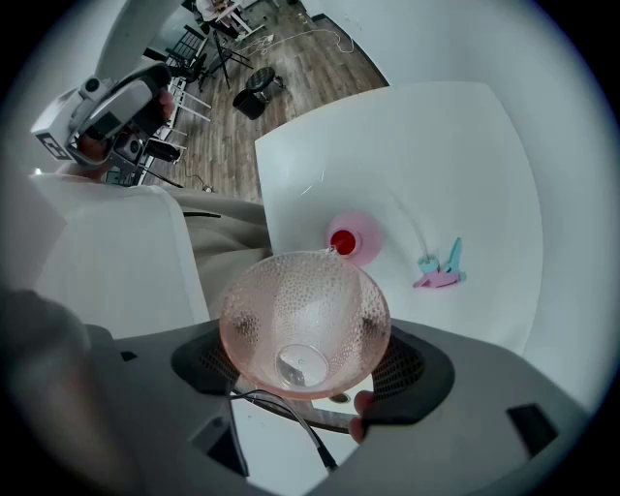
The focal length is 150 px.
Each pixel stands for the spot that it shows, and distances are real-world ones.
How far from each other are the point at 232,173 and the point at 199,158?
2.922ft

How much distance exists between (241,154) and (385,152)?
5.197 feet

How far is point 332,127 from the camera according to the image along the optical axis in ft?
0.840

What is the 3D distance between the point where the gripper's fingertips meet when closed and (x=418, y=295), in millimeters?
244

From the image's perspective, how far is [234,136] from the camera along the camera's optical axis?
135.7cm

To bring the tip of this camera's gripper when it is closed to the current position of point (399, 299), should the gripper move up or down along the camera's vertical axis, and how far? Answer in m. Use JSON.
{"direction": "down", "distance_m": 0.050}

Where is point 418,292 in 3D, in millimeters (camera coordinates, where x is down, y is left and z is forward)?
(86, -202, 225)

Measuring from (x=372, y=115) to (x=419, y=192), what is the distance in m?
0.178

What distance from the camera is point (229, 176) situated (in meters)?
1.410

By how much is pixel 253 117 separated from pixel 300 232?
5.572 ft

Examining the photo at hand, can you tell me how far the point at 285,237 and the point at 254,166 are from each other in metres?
1.303

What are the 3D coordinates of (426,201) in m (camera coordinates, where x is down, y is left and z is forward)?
(-0.073, -0.204, 0.208)

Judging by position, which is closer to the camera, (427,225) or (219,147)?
(427,225)

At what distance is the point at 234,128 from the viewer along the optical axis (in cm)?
135.0

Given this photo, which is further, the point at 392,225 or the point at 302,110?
the point at 302,110

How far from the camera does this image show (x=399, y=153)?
216mm

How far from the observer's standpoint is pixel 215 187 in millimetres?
1500

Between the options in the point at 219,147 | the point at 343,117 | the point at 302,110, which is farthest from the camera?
the point at 219,147

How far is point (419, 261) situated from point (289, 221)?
0.863ft

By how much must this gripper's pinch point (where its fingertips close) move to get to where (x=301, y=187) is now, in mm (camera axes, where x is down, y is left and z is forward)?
(-171, 5, 187)

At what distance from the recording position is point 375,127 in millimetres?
225

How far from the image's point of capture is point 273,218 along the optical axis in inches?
12.74

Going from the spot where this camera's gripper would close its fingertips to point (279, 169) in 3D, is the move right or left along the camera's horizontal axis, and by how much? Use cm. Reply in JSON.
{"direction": "left", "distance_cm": 5.7}

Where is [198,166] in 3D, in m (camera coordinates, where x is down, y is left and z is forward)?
(-1.089, 1.519, 1.630)

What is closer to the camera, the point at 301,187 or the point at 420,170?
the point at 420,170

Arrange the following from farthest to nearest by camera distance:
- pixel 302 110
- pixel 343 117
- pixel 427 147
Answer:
pixel 302 110, pixel 343 117, pixel 427 147

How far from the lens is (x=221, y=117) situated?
143.3 cm
